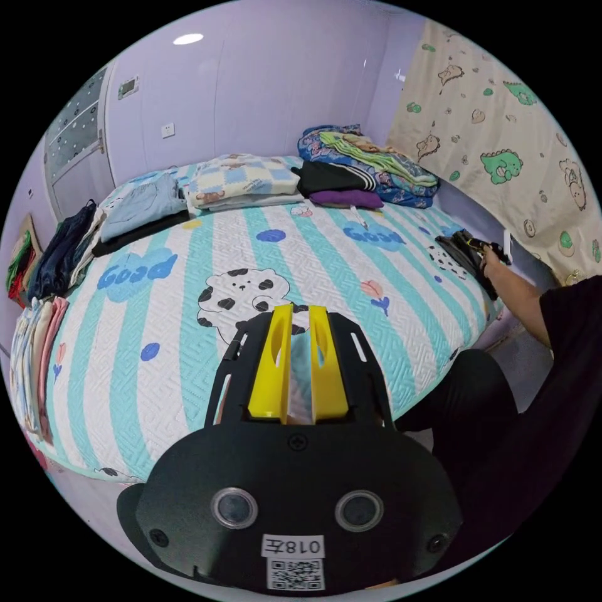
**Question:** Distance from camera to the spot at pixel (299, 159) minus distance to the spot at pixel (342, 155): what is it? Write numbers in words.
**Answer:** Thirteen inches.

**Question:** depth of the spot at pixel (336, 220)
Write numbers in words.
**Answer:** Twenty-seven inches.

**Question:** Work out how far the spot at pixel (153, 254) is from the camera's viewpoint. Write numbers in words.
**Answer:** Seventeen inches.

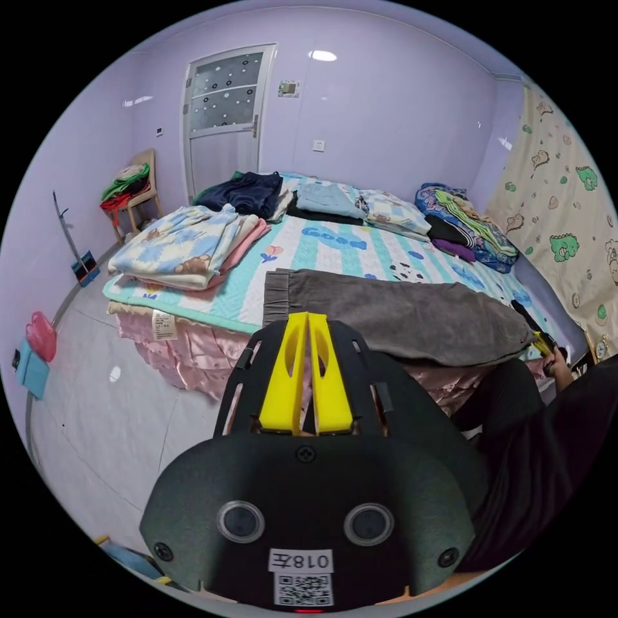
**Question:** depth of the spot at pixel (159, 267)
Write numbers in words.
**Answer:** Fifteen inches.

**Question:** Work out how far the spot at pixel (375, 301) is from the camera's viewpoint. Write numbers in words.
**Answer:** Twenty inches.

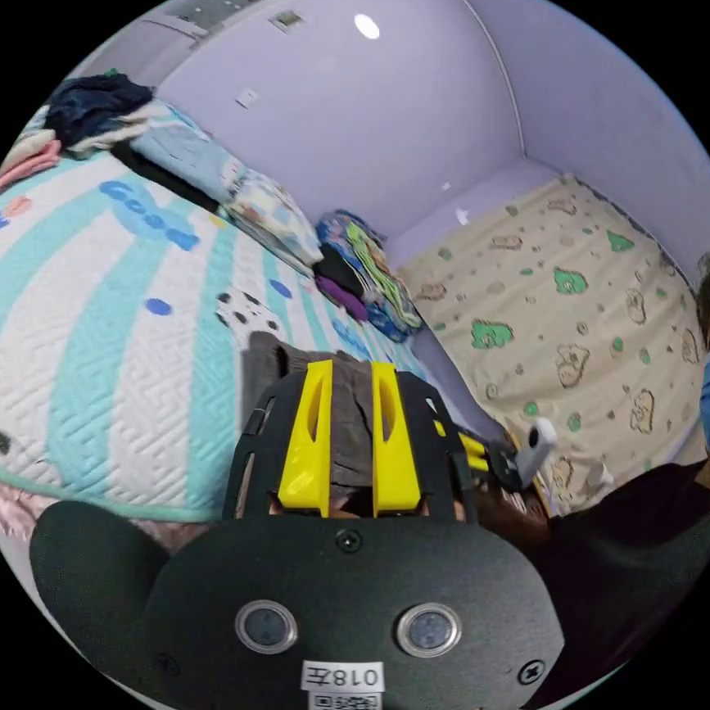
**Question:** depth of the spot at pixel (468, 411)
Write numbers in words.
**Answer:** Sixty-two inches.

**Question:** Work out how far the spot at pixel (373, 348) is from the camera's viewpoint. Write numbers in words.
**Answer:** Fifty inches.

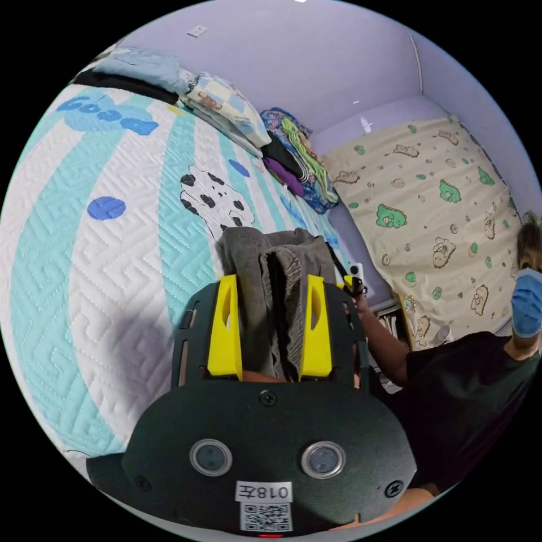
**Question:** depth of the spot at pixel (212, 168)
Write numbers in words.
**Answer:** Thirteen inches.

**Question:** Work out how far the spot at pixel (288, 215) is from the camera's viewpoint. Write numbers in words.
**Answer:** Twenty-seven inches.

